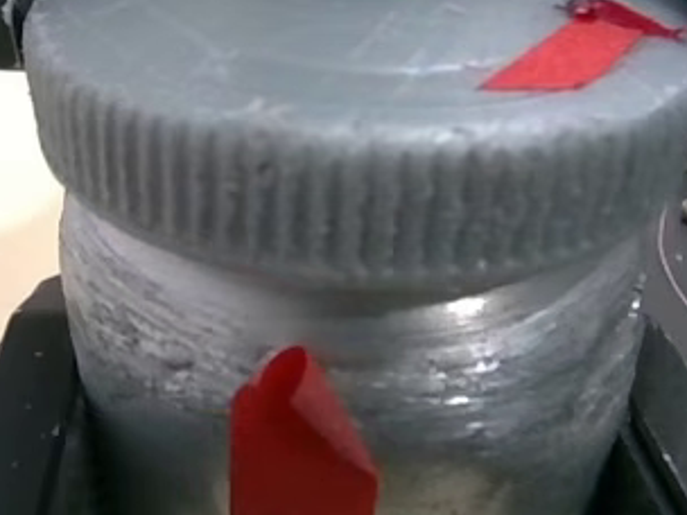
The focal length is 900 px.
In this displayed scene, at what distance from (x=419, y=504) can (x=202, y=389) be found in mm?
17

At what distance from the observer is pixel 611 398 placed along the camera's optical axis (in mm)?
67

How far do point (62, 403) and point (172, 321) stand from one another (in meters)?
0.01

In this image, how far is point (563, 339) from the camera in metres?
0.06

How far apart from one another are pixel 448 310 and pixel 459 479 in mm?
13

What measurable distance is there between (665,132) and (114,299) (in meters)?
0.04

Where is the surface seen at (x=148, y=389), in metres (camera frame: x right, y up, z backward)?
(-0.014, -0.009, -0.062)

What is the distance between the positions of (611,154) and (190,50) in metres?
0.03

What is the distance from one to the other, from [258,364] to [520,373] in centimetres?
1.7

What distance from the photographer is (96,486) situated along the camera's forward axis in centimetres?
7.2

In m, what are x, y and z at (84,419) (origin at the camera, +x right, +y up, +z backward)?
(-0.021, -0.013, -0.069)

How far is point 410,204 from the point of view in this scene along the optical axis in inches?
2.08

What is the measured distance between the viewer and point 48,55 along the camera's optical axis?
0.06m

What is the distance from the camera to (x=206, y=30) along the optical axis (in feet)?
0.20

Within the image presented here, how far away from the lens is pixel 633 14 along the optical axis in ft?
0.21

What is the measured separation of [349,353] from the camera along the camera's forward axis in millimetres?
57

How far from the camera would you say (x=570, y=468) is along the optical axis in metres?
0.07

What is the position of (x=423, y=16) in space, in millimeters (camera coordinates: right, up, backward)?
(5, 17, -62)
